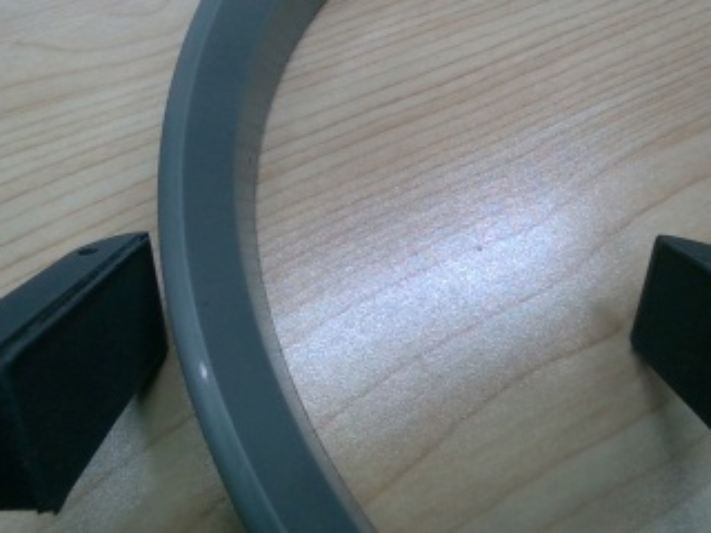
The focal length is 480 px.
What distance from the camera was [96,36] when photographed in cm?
12.6

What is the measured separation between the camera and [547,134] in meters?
0.11

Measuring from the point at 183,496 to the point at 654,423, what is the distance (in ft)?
0.29

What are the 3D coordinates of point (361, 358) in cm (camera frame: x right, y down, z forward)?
(0.1, 1.8, 9.5)

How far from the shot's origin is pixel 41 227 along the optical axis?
4.17 inches

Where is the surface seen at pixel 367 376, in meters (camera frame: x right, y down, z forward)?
(0.002, 0.021, 0.093)

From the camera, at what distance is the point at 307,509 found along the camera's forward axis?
0.219 feet

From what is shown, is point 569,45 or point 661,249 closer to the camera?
point 661,249

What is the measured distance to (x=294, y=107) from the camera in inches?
4.62

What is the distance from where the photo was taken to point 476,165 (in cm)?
11.1

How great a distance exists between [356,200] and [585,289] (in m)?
0.05

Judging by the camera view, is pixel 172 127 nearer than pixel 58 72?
Yes

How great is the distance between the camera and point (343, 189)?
109mm

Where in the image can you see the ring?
[205, 278]

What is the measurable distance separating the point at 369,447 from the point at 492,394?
25mm

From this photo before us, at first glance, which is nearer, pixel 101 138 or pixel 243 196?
pixel 243 196

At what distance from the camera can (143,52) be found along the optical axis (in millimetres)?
124

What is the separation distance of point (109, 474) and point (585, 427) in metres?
0.09
